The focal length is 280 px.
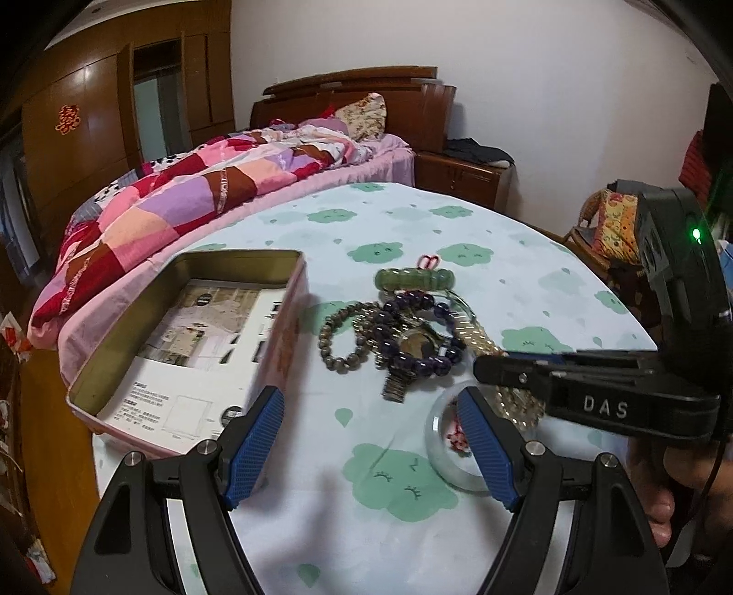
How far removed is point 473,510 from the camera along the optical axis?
123 millimetres

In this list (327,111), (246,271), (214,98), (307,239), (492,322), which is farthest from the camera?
(214,98)

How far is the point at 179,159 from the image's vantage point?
4.824 ft

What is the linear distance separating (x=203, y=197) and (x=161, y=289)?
727 mm

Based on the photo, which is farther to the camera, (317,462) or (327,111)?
(327,111)

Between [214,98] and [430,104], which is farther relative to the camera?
[214,98]

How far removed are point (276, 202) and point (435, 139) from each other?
3.736 feet

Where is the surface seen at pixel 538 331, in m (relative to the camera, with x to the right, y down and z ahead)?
(0.156, 0.014, 0.227)

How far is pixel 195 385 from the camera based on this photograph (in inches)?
7.13

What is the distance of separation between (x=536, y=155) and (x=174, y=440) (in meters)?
2.01

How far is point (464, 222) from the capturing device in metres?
0.38

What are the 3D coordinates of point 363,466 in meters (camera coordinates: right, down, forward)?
(-0.004, 0.089, 0.149)

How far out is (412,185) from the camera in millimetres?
1564

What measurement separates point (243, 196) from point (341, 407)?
0.94 m

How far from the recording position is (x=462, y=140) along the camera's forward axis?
5.065 feet

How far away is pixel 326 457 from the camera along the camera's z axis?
0.503 feet

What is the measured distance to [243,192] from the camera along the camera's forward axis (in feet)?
2.84

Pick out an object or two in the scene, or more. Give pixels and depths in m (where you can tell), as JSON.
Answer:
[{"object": "patchwork quilt", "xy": [206, 192], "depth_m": 0.766}, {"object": "wooden nightstand", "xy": [463, 179], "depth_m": 1.403}, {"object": "dark purple bead bracelet", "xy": [419, 332]}, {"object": "open pink tin box", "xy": [193, 339], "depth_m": 0.216}, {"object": "bright cushion", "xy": [609, 224]}, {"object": "pale glass bangle", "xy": [447, 444]}]
